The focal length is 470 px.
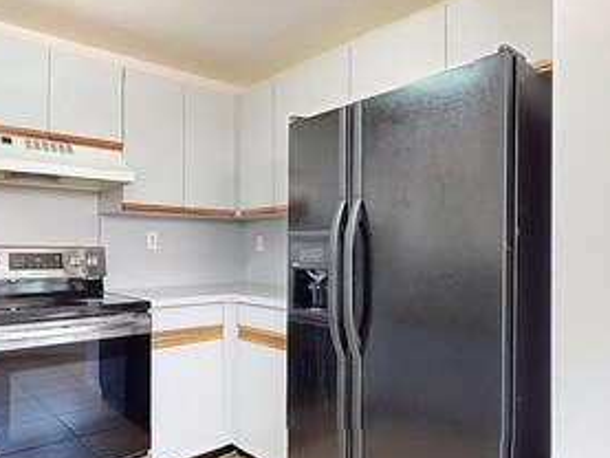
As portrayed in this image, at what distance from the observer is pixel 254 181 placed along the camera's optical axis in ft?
9.29

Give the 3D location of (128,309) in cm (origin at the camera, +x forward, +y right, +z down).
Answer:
(197, -80, 36)

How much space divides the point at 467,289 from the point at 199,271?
1.95 metres

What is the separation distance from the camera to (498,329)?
138cm

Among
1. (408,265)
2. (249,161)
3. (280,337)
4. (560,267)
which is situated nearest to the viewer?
(560,267)

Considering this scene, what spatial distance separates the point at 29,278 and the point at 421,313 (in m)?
1.81

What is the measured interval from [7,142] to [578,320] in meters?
2.14

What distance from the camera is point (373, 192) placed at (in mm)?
1666

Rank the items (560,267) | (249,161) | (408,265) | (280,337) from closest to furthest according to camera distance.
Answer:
(560,267) → (408,265) → (280,337) → (249,161)

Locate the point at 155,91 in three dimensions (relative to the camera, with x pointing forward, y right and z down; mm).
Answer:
(2509, -856, -756)

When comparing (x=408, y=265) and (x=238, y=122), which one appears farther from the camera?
(x=238, y=122)

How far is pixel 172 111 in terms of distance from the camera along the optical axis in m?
2.59

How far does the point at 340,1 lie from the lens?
2.21 meters

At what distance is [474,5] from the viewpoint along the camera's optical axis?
201 centimetres

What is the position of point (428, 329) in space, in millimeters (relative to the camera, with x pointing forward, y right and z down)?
(1514, 341, 306)

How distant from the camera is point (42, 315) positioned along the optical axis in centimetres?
167

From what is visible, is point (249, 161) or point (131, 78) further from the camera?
point (249, 161)

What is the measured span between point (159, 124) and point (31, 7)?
813mm

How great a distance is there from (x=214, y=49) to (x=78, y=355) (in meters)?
1.77

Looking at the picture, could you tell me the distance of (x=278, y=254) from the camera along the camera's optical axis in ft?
9.92

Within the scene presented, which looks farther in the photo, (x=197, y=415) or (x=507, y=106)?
(x=197, y=415)

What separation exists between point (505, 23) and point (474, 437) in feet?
4.74

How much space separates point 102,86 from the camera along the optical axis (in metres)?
2.26
